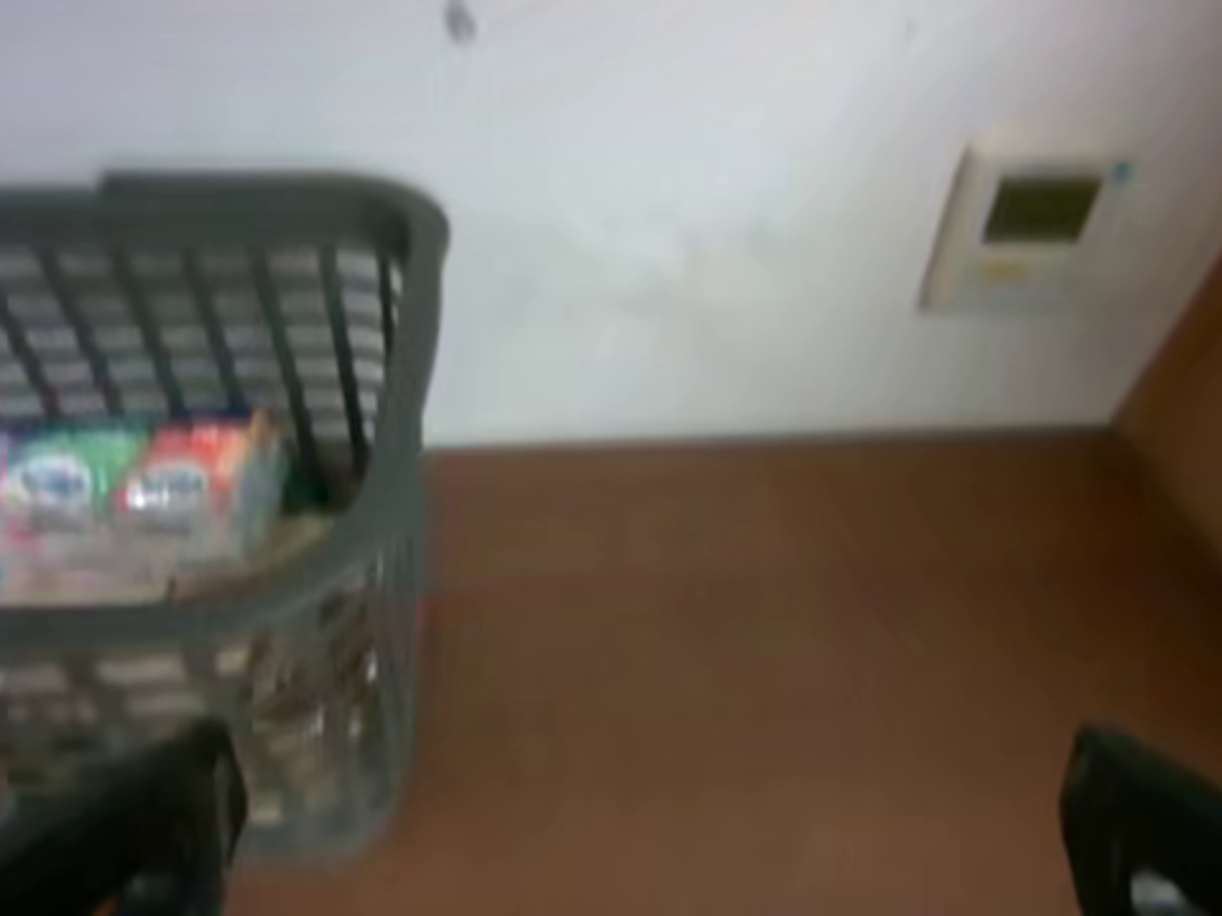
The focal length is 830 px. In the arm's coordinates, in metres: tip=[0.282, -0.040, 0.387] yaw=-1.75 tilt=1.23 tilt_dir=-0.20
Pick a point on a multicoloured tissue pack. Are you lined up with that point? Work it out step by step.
Multicoloured tissue pack: at (136, 501)
Going straight down, the gripper lands: below the image
Error right in the image: about -0.227 m
Error up in the image: about 0.212 m
Image right, in the arm's axes = (cos(yaw), sin(yaw)) = (cos(-1.75), sin(-1.75)) = (-0.178, -0.984)
Image up, in the arm's axes = (-sin(yaw), cos(yaw)) = (0.984, -0.178)
Move = error right * image right + error up * image up = -0.227 * (-0.178, -0.984) + 0.212 * (0.984, -0.178) = (0.249, 0.186) m
Goal = tip + move = (0.282, -0.040) + (0.249, 0.186) = (0.531, 0.146) m
Distance to move = sqrt(0.249^2 + 0.186^2) = 0.311 m
Lined up (within 0.02 m)? 0.311 >= 0.02, so no
